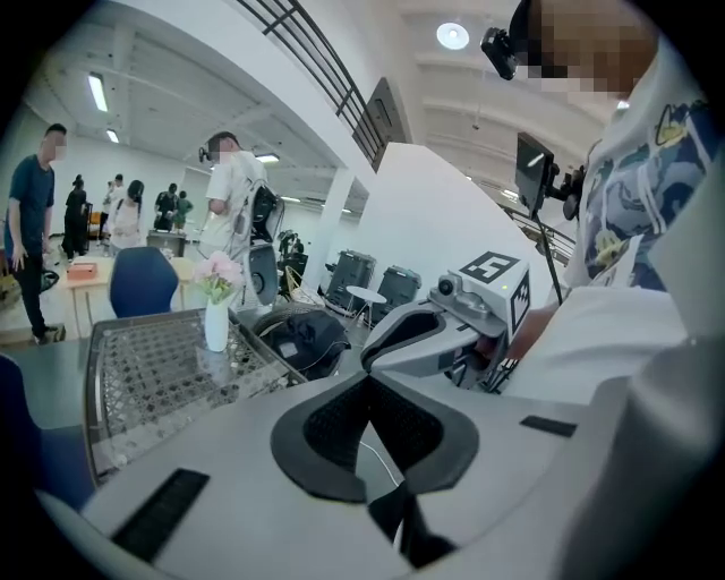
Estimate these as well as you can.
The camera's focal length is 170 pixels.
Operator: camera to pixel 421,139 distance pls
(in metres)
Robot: 4.44
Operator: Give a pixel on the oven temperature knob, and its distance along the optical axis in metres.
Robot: no oven temperature knob visible
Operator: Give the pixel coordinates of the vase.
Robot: 214,326
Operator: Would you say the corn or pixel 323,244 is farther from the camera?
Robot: can't see any corn
